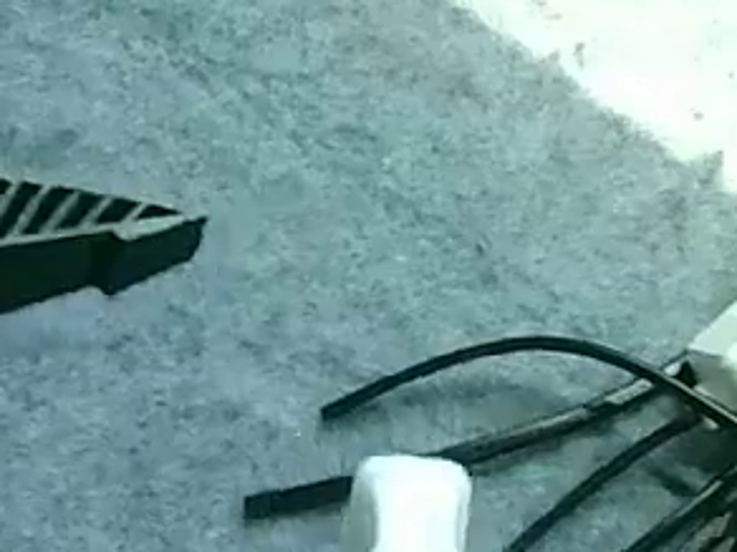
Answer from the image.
the plug at [410, 525] range from camera: 140 millimetres
the spot at [271, 167] range from camera: 294 millimetres
the spot at [230, 195] range from camera: 291 millimetres
the spot at [437, 223] range from camera: 284 millimetres
